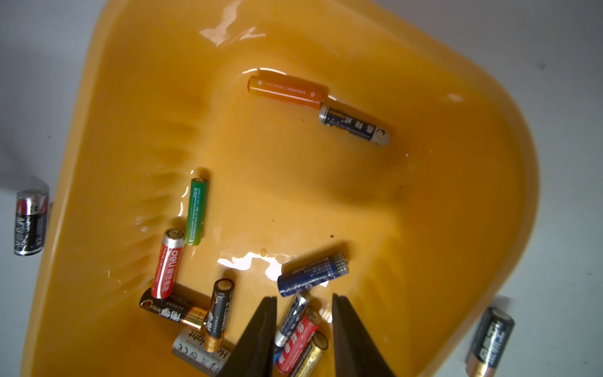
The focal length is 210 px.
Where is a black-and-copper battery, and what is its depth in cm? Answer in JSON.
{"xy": [497, 324], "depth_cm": 13.5}
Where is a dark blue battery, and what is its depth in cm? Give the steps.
Location: (327, 269)
Opposite edges: (278, 288), (347, 261)
Span in pixels = √((347 − 278)² + (288 − 261)²) = 74 px
Real span ≈ 4.9 cm
Distance from the camera = focal length × real span ÷ span in pixels = 210 × 4.9 ÷ 74 = 13.9 cm
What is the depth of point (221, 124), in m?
0.134
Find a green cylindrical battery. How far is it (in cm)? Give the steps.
Location: (198, 199)
Opposite edges: (193, 245), (200, 179)
Span in pixels = √((200 − 193)² + (245 − 179)²) = 66 px
Real span ≈ 4.4 cm
Distance from the camera = focal length × real span ÷ span in pixels = 210 × 4.4 ÷ 66 = 14.0 cm
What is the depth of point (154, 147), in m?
0.111
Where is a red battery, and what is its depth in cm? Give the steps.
Location: (172, 245)
Opposite edges: (160, 298), (176, 228)
Span in pixels = √((176 − 160)² + (298 − 228)²) = 72 px
Real span ≈ 4.9 cm
Distance from the camera = focal length × real span ÷ span in pixels = 210 × 4.9 ÷ 72 = 14.3 cm
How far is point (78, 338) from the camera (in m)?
0.122
